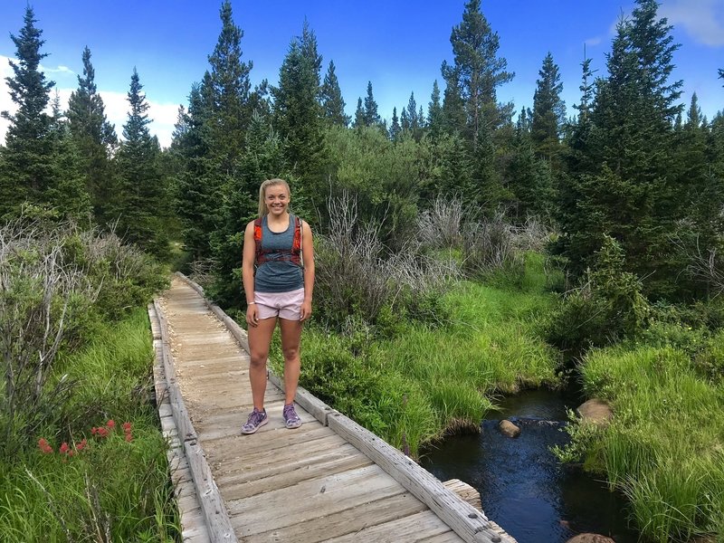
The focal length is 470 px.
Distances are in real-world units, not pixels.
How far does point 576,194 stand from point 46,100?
875 inches

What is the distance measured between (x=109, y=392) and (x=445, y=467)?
12.7ft

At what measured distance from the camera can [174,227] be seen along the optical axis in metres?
26.8

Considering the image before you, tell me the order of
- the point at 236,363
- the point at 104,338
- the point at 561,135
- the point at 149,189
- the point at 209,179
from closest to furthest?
the point at 236,363 → the point at 104,338 → the point at 209,179 → the point at 149,189 → the point at 561,135

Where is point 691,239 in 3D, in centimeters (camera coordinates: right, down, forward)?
(741, -72, 1058)

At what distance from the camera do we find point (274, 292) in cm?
380

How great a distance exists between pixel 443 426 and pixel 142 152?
20.1 metres

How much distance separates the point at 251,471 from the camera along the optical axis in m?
3.49

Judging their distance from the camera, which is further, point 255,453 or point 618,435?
point 618,435

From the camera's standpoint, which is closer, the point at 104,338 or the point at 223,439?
the point at 223,439

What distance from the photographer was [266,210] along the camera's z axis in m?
3.91

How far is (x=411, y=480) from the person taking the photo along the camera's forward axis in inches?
124

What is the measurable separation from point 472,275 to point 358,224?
12.5 ft

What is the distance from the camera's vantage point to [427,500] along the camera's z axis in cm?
297

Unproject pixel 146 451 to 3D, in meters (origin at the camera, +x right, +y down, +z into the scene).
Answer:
(-1.70, 1.41, 3.70)

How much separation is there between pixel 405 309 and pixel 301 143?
27.8ft

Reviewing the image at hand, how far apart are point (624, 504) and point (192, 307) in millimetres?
8947

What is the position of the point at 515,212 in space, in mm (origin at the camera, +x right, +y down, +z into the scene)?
(9006, -3480, 27656)

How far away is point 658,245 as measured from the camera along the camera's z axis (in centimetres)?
1098

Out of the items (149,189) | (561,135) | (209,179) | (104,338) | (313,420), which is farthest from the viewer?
(561,135)

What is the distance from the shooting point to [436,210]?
15.3 metres

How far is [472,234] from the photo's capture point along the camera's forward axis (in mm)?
15445

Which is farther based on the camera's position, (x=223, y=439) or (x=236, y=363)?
(x=236, y=363)
